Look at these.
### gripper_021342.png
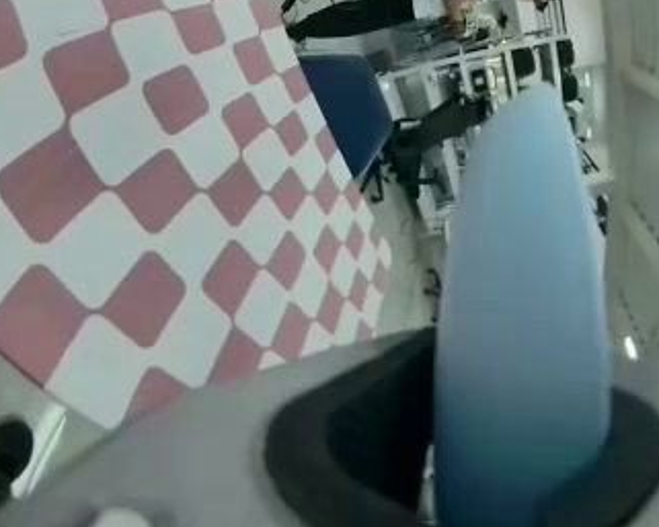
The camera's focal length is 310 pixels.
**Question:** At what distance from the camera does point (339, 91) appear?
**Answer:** around 81.9 cm

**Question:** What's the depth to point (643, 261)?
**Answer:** around 270.5 cm

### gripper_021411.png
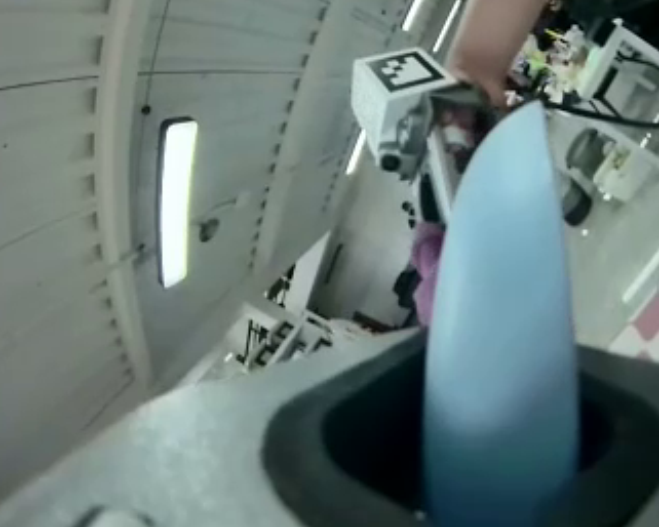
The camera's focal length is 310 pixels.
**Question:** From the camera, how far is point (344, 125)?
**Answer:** around 422.7 cm

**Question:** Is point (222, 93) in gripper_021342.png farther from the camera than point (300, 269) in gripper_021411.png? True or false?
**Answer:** false

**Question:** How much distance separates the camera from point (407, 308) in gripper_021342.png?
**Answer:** around 304.9 cm

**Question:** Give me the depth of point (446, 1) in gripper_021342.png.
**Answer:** around 111.5 cm

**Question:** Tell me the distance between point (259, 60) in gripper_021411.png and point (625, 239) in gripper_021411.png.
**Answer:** around 309.3 cm

